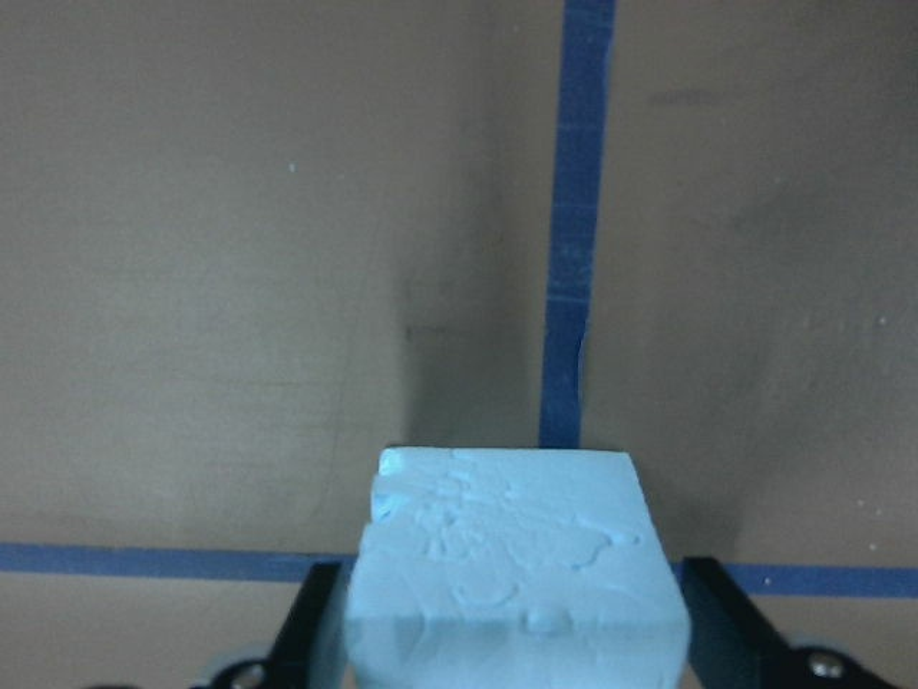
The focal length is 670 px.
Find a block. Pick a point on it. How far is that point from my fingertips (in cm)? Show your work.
Where the fingertips would meet: pixel (511, 584), depth: about 16.0 cm
Block: pixel (511, 570), depth: about 12.1 cm
Forward = object depth - fingertip depth = 12.1 - 16.0 = -3.9 cm
Right of the fingertips: about -0.3 cm
Down from the fingertips: about -1.7 cm
Total distance = sqrt(forward^2 + right^2 + down^2) = sqrt((-3.9)^2 + (-0.3)^2 + (-1.7)^2) = 4.3 cm
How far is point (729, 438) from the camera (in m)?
0.163
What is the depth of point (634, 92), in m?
0.136
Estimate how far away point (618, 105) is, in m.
0.137
